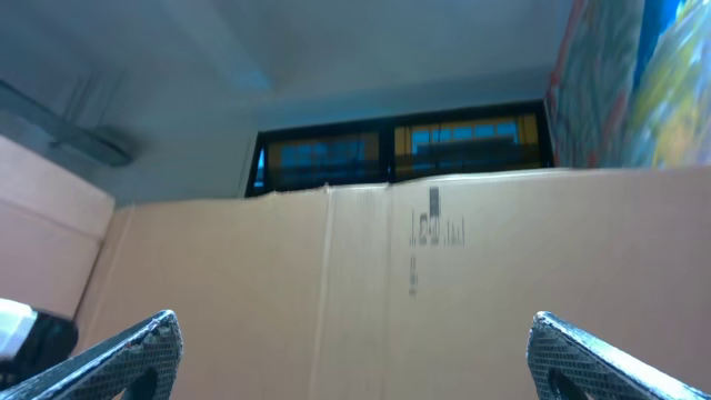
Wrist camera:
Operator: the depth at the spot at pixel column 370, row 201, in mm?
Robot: 818
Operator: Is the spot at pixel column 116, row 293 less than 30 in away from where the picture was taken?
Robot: No.
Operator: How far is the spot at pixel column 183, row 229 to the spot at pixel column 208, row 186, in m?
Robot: 2.412
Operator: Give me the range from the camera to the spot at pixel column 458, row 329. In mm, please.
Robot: 653
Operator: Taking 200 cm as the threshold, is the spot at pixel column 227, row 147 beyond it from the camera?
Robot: Yes.
